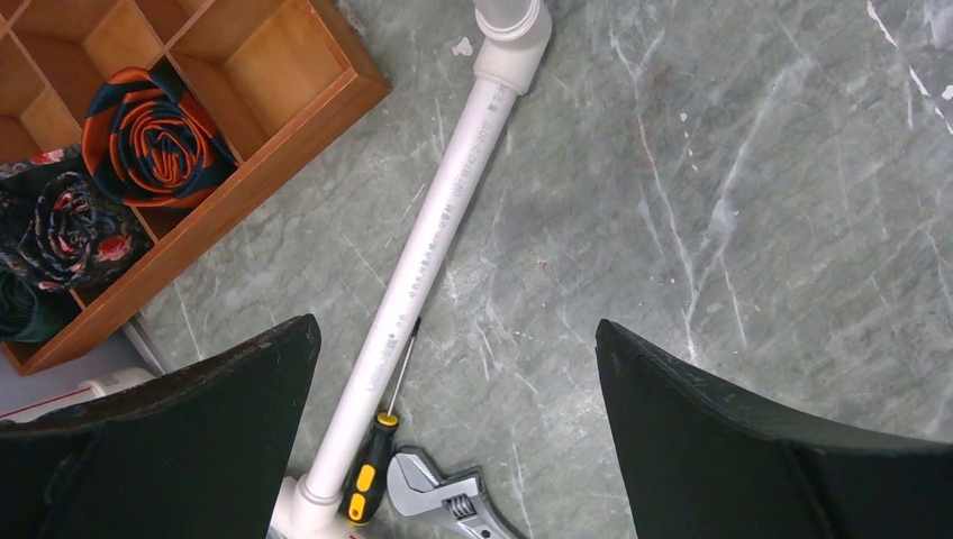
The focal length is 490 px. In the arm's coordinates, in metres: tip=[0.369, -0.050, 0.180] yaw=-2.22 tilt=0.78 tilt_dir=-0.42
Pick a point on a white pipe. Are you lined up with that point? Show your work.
White pipe: pixel (306, 519)
Spot straight below the gripper: (523, 267)
Offset right in the image ≈ -0.146 m
Offset up in the image ≈ -0.182 m
Image right, in the arm's axes = (cos(yaw), sin(yaw)) = (cos(-2.22), sin(-2.22)) = (-0.605, -0.797)
Image up, in the arm's axes = (-sin(yaw), cos(yaw)) = (0.797, -0.605)
Move = offset right * image right + offset up * image up = -0.146 * (-0.605, -0.797) + (-0.182) * (0.797, -0.605) = (-0.057, 0.226) m
Goal = tip + move = (0.369, -0.050) + (-0.057, 0.226) = (0.312, 0.176) m
Distance to move = sqrt((-0.057)^2 + 0.226^2) = 0.233 m
Lined up (within 0.02 m)? 0.233 >= 0.02, so no
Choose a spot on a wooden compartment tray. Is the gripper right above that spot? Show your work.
Wooden compartment tray: pixel (269, 61)
Spot straight below the gripper: (523, 267)
Offset right in the image ≈ -0.171 m
Offset up in the image ≈ 0.133 m
Image right, in the arm's axes = (cos(yaw), sin(yaw)) = (cos(-2.22), sin(-2.22)) = (-0.605, -0.797)
Image up, in the arm's axes = (-sin(yaw), cos(yaw)) = (0.797, -0.605)
Move = offset right * image right + offset up * image up = -0.171 * (-0.605, -0.797) + 0.133 * (0.797, -0.605) = (0.209, 0.056) m
Goal = tip + move = (0.369, -0.050) + (0.209, 0.056) = (0.578, 0.006) m
Distance to move = sqrt(0.209^2 + 0.056^2) = 0.216 m
Lined up (within 0.02 m)? 0.216 >= 0.02, so no
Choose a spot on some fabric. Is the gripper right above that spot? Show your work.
Fabric: pixel (156, 156)
Spot straight below the gripper: (523, 267)
Offset right in the image ≈ -0.228 m
Offset up in the image ≈ 0.067 m
Image right, in the arm's axes = (cos(yaw), sin(yaw)) = (cos(-2.22), sin(-2.22)) = (-0.605, -0.797)
Image up, in the arm's axes = (-sin(yaw), cos(yaw)) = (0.797, -0.605)
Move = offset right * image right + offset up * image up = -0.228 * (-0.605, -0.797) + 0.067 * (0.797, -0.605) = (0.191, 0.141) m
Goal = tip + move = (0.369, -0.050) + (0.191, 0.141) = (0.560, 0.091) m
Distance to move = sqrt(0.191^2 + 0.141^2) = 0.237 m
Lined up (within 0.02 m)? 0.237 >= 0.02, so no
